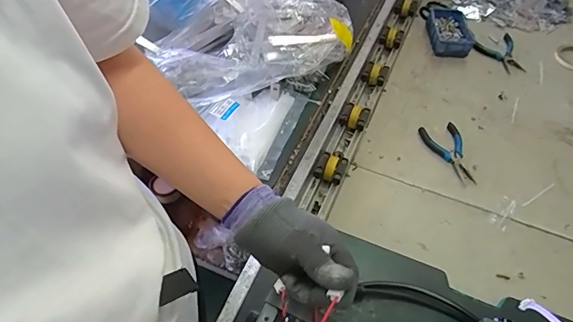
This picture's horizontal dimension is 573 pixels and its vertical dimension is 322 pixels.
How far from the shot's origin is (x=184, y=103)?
1.394 ft

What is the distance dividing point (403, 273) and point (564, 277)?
1.024 ft

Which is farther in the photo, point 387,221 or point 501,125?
point 501,125

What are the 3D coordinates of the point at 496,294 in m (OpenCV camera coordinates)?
(0.348, 0.220, 0.680)

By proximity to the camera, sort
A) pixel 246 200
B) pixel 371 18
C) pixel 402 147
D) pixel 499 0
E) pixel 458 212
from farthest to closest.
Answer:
pixel 499 0 → pixel 371 18 → pixel 402 147 → pixel 458 212 → pixel 246 200

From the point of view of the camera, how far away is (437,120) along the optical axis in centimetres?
90.9

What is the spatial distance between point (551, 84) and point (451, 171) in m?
0.413

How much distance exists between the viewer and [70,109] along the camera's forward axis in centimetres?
25.6

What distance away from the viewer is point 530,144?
87.2 cm

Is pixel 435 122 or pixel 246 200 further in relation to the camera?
pixel 435 122

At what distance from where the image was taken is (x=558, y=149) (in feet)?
2.827

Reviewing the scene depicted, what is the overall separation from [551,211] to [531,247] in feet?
0.340

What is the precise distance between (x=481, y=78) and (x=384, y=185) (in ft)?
1.367

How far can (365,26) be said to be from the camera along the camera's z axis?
0.996m

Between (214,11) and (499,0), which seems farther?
(499,0)

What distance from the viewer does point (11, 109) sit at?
0.208m

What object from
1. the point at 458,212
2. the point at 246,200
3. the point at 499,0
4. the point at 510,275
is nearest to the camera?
the point at 246,200

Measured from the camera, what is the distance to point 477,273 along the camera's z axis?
0.702 meters

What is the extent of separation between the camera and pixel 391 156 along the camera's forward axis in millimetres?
844

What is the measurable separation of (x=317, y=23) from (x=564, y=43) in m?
0.719

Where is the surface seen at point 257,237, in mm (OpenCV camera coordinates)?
(-27, 75, 413)

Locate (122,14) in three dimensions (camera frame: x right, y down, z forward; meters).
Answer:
(-0.132, -0.119, 0.343)

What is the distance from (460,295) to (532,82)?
653mm
